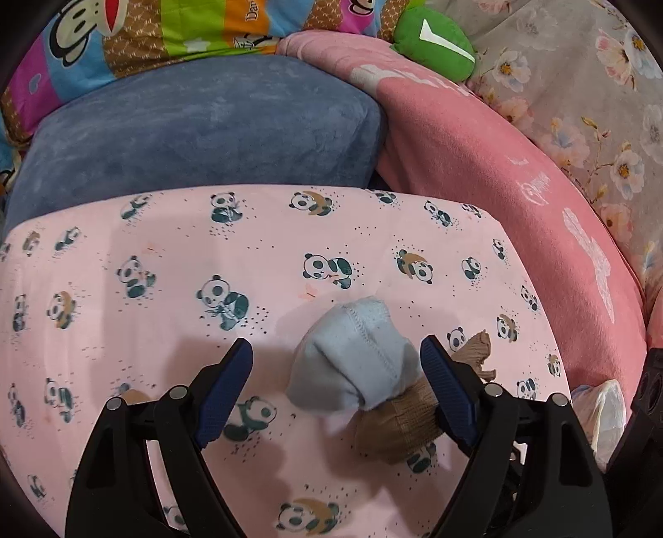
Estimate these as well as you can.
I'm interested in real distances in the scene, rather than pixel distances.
distance between the spot at 535,306 and the spot at 295,141: 41 centimetres
depth to the spot at 451,228: 25 centimetres
camera depth of the spot at 295,141: 36 centimetres
camera distance the spot at 456,175 minus the spot at 267,303: 22 centimetres
the spot at 242,141 or the spot at 211,346 in front: the spot at 211,346
Distance (the spot at 242,141, the spot at 211,346): 28 centimetres
camera-to-spot at 535,306 distance: 23 centimetres
